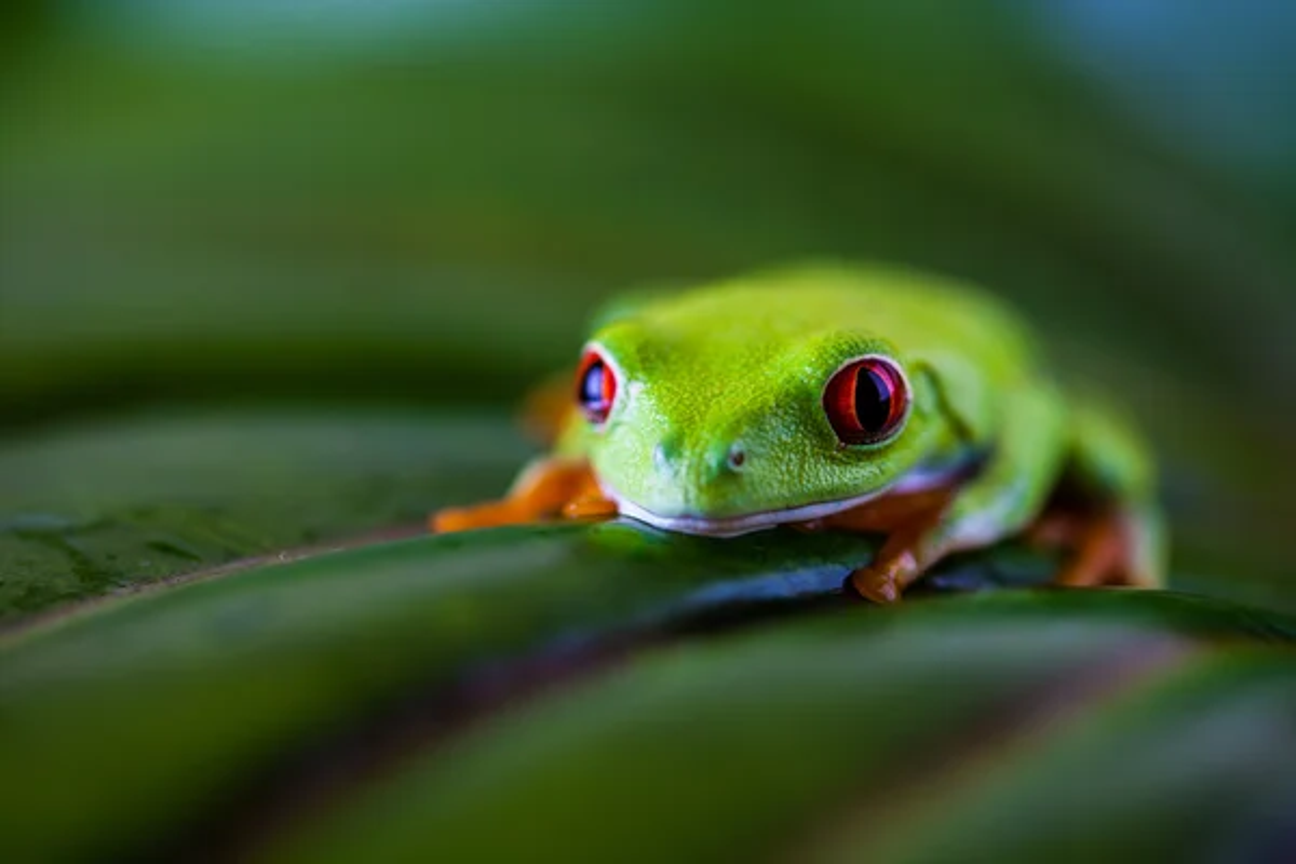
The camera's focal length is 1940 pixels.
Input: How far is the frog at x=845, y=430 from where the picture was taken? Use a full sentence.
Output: The estimated depth of the frog at x=845, y=430 from the camera is 10.1 cm.
